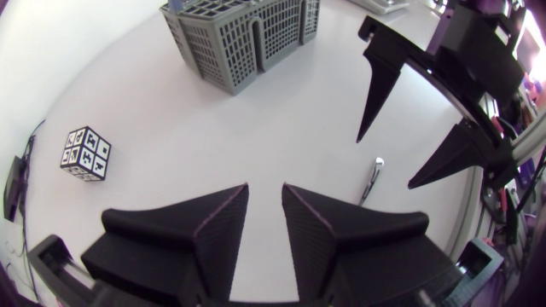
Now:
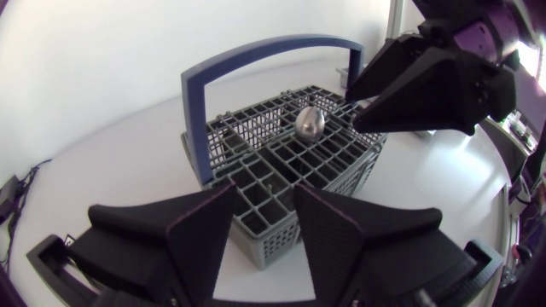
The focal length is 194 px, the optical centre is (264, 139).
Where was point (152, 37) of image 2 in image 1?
out of view
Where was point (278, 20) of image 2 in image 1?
out of view
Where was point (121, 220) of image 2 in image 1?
on the gripper
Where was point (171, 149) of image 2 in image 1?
[150, 48]
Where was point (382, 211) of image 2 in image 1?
on the gripper
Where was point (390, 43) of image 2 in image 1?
out of view
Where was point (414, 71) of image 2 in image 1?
moved
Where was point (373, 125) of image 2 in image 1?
moved
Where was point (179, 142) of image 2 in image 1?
[157, 42]
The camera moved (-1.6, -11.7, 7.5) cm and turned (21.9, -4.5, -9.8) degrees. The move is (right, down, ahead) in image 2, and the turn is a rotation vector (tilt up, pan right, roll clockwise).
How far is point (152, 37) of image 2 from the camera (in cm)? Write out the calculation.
Same point in image 1: out of view, so can't triangulate
Depth ~ 40.9 cm
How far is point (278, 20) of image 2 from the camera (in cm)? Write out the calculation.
Same point in image 1: out of view, so can't triangulate
Depth ~ 60.9 cm
